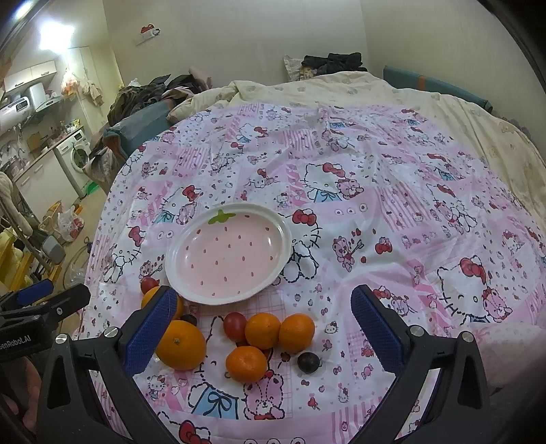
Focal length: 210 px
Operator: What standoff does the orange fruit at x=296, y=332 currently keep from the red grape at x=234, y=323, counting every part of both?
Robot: ~4 cm
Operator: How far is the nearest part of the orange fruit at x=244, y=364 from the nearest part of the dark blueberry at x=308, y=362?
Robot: ~3 cm
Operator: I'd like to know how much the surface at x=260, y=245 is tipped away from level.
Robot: ~7 degrees
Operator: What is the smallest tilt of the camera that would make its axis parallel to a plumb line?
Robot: ~44 degrees
